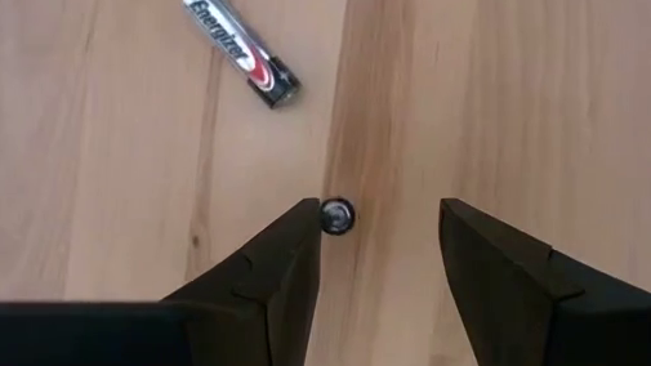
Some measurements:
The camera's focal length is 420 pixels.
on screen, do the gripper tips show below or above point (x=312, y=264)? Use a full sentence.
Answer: The gripper tips appear above point (x=312, y=264) in the image.
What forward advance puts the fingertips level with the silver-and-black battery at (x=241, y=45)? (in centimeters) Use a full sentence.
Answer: The along-axis distance from the fingertips to the silver-and-black battery at (x=241, y=45) works out to 4.9 centimeters.
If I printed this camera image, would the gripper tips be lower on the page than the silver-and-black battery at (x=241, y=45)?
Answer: Yes.
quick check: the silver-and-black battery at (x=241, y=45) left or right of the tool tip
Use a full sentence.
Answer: Relative to the gripper, the silver-and-black battery at (x=241, y=45) is on the left.
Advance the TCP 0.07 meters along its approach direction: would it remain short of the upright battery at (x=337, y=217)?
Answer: No
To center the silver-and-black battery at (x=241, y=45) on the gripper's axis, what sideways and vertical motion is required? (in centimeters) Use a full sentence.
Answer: To center the silver-and-black battery at (x=241, y=45) on the tool axis, the gripper moves 4.4 centimeters to the left and 3.9 centimeters up.
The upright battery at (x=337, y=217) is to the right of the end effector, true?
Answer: No
